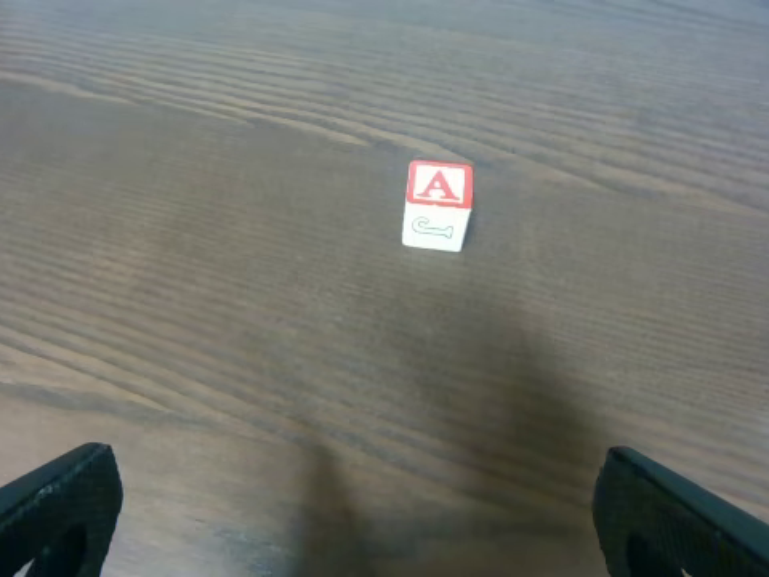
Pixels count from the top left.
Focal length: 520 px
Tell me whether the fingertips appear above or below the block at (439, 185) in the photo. below
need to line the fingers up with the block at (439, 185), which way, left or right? right
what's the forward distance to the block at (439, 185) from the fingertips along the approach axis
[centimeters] 16.8
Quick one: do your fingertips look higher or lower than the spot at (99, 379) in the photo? lower
